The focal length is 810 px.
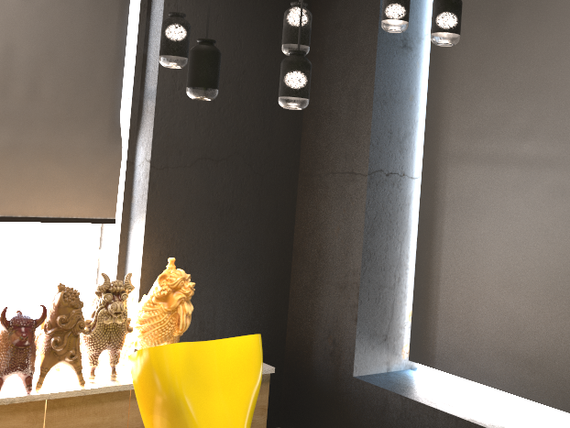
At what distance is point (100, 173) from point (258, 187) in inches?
40.3

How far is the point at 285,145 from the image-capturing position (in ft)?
17.6

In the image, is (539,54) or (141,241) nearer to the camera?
(539,54)

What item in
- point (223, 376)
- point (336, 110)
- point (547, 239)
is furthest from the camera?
point (336, 110)

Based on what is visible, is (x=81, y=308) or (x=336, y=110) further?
(x=336, y=110)

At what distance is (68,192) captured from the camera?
4733mm

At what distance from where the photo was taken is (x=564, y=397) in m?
4.31

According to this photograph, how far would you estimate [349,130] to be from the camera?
16.6 ft

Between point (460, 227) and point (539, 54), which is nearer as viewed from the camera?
point (539, 54)

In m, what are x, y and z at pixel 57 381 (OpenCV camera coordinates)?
(-1.17, 0.85, 4.32)

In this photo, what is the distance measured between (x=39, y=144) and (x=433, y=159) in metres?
2.36

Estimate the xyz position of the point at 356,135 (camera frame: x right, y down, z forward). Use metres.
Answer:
(0.44, -0.49, 5.00)

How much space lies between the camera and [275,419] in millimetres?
5527

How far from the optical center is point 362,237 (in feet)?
16.2

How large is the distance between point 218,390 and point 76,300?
85cm

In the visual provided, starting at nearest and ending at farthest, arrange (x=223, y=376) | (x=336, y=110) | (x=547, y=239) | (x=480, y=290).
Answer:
1. (x=223, y=376)
2. (x=547, y=239)
3. (x=480, y=290)
4. (x=336, y=110)

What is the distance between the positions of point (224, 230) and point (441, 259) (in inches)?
53.2

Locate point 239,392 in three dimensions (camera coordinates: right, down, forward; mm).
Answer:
(-214, 842, 3972)

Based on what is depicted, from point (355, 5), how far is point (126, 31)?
4.72 ft

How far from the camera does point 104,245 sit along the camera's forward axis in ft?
16.8

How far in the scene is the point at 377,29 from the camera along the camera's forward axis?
486 cm

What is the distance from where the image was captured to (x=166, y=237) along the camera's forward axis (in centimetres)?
490

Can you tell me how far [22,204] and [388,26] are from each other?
101 ft
